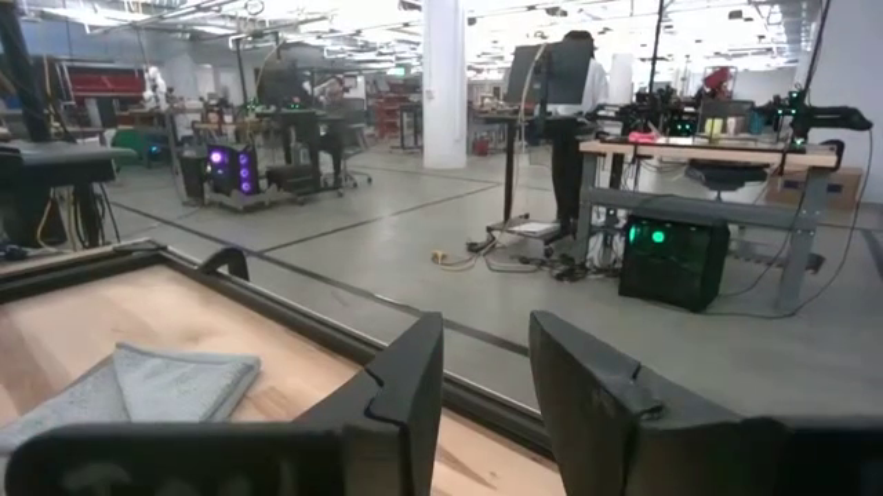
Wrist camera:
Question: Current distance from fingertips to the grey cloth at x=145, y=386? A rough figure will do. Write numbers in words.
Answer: thirty-nine centimetres

